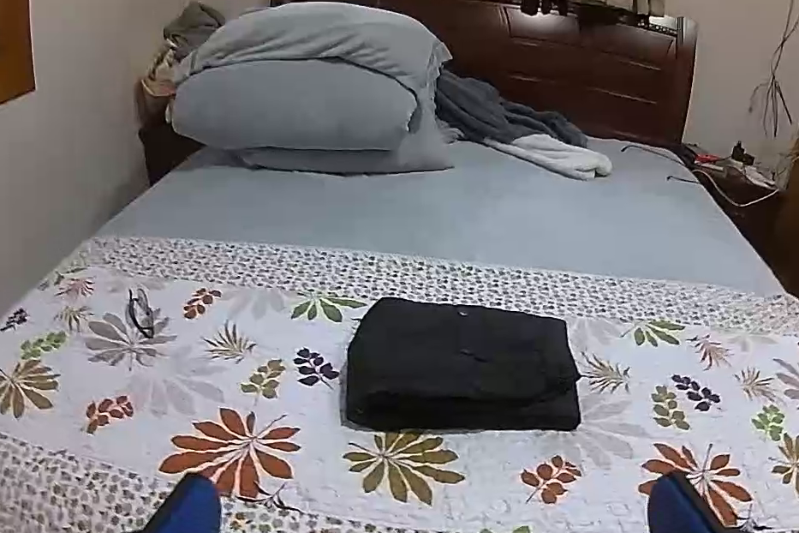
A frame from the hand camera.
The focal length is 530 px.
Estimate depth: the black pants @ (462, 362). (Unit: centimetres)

approx. 73.2 cm

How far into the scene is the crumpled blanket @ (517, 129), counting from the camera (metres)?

approx. 1.674 m

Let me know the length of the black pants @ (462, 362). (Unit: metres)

approx. 0.334 m

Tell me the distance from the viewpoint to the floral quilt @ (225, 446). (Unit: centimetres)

approx. 61.9 cm

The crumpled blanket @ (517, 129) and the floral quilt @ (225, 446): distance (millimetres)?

approx. 1450 mm

